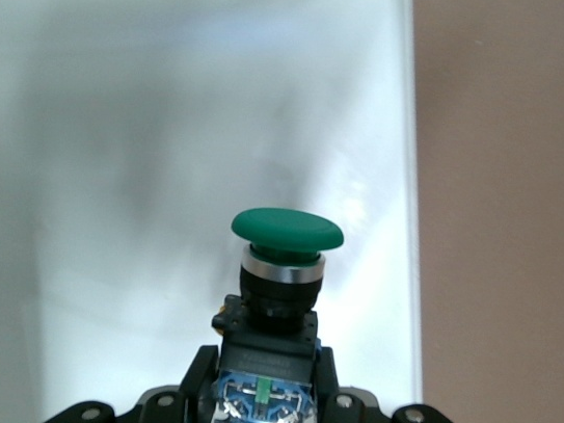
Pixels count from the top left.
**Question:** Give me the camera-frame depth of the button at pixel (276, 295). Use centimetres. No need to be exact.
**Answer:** 14 cm or so.

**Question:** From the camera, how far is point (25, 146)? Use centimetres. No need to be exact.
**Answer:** That's 22 cm.

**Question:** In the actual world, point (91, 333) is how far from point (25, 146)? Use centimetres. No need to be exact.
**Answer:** 11 cm or so.

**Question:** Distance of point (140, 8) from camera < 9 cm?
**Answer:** no

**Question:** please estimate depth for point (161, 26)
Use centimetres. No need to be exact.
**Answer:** I'd estimate 22 cm.

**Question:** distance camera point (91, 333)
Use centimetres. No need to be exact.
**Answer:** That's 23 cm.

